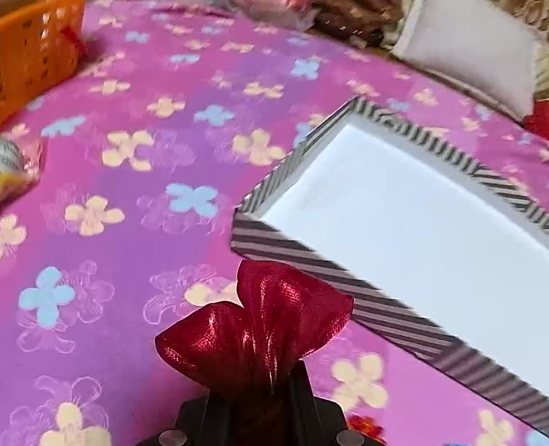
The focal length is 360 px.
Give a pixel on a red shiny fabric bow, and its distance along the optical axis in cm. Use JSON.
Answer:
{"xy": [263, 326], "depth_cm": 10.8}

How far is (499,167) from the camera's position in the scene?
1.400 ft

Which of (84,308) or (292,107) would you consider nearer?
(84,308)

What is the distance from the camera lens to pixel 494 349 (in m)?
0.218

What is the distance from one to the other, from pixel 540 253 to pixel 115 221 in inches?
16.13

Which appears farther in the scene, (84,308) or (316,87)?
(316,87)

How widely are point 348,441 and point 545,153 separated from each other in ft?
2.085

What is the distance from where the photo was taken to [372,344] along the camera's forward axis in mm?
206

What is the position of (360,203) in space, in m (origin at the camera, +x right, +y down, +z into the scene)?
(0.070, -0.017, 0.290)

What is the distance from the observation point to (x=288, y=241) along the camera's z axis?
199mm

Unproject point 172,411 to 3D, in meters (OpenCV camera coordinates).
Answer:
(-0.051, 0.092, 0.156)

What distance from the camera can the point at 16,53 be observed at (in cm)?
27.7

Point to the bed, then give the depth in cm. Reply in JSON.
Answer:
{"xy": [122, 232], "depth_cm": 22.8}

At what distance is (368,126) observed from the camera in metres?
0.363

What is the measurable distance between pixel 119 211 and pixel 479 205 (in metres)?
0.337

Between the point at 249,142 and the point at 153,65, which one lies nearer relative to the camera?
the point at 249,142

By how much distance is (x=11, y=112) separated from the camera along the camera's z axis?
0.312 m

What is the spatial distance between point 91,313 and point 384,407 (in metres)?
0.178

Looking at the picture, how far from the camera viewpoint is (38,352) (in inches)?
6.28
